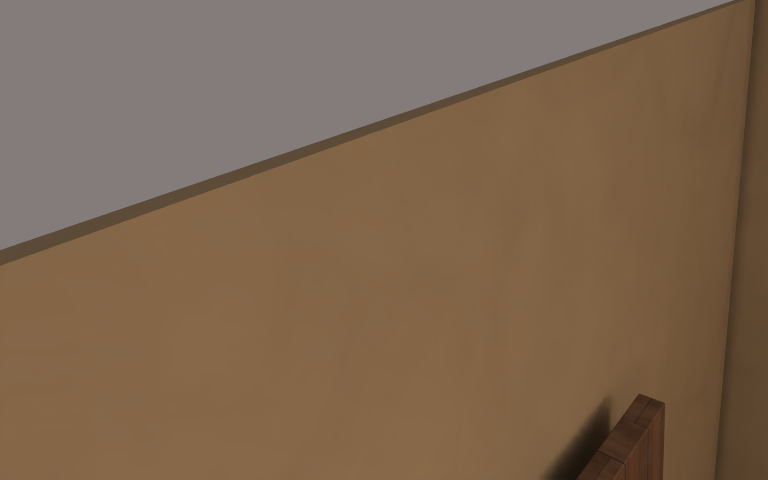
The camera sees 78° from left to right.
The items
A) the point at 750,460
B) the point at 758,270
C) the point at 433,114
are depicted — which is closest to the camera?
the point at 433,114

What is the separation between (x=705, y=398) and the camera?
6.321ft

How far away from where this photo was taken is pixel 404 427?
0.71 m

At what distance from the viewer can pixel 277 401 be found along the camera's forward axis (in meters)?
0.55

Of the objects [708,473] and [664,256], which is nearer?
[664,256]

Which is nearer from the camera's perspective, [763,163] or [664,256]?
[664,256]

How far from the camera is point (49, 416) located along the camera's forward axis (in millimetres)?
399

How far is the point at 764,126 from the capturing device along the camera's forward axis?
1.63m

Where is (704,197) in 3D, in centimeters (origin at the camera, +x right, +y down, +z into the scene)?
(100.5, -13.3, 149.4)

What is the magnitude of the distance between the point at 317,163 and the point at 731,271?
6.503 feet

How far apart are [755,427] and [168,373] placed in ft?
8.25

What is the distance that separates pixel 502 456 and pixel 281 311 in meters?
0.61

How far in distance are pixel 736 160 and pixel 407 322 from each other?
160.9 cm

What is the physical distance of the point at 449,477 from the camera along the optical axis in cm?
80.6

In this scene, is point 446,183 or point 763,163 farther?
point 763,163

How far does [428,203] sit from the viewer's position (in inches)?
26.14

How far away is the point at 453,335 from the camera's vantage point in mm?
750

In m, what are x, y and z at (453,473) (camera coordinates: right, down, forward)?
(0.118, 0.398, 0.812)

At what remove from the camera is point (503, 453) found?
35.98 inches

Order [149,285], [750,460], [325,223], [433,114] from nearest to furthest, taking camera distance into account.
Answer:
[149,285]
[325,223]
[433,114]
[750,460]

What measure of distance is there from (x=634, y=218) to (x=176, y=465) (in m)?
1.09

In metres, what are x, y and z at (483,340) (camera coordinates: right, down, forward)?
(0.169, 0.170, 0.808)

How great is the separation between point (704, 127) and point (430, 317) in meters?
1.19
